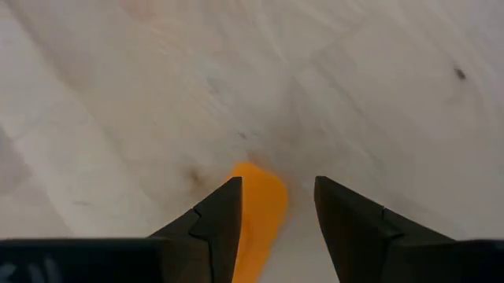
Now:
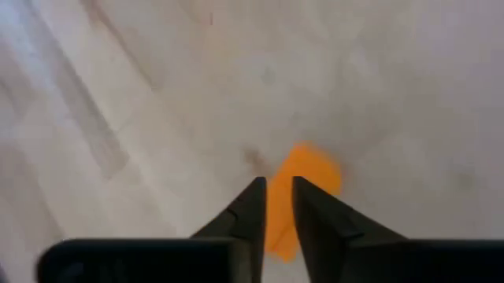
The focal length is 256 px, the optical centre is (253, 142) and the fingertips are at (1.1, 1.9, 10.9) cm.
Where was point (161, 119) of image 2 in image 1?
[79, 127]
